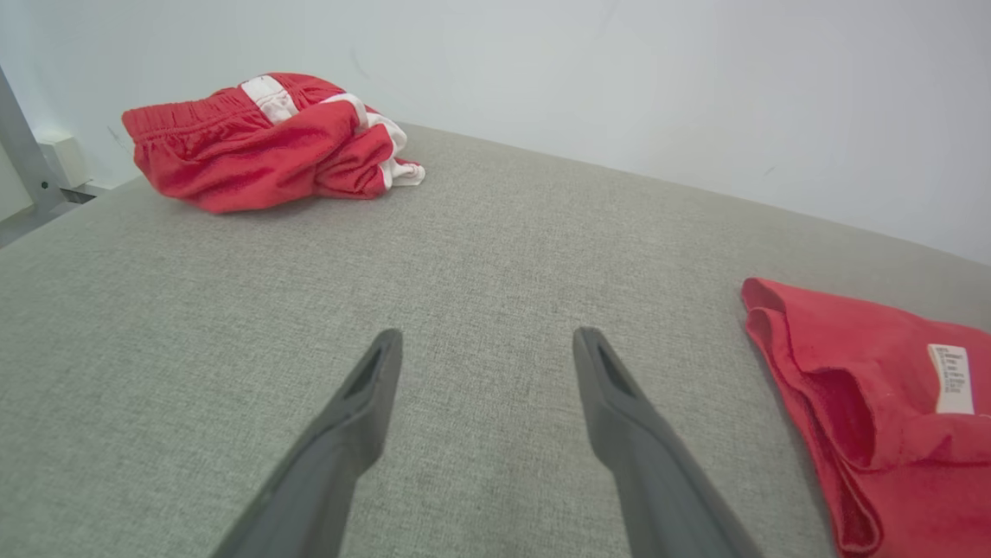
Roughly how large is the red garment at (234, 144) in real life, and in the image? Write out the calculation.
Physical size ≈ 15.5 cm
Edges: (134, 154), (399, 128)
Size in pixels = √((399 - 134)² + (154 - 128)²) = 266 px
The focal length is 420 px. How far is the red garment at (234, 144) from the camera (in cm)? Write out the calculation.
Depth = focal length × physical size / size in pixels = 420 × 15.5 / 266 = 24.5 cm
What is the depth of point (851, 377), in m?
0.175
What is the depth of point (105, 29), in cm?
57.7
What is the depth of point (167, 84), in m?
0.612
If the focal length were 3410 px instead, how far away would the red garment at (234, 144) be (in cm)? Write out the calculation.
Depth = focal length × physical size / size in pixels = 3410 × 15.5 / 266 = 198.7 cm
